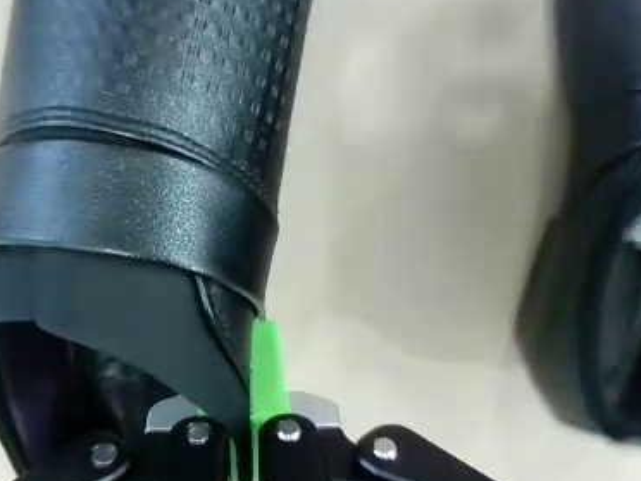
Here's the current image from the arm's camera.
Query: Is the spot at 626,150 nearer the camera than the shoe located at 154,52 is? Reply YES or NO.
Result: NO.
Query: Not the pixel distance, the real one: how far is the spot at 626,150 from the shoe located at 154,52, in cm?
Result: 16 centimetres.
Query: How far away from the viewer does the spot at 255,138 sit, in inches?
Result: 5 inches.
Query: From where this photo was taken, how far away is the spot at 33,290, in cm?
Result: 10 centimetres.
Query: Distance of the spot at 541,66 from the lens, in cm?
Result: 27 centimetres.
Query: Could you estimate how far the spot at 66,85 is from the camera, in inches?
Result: 4 inches.
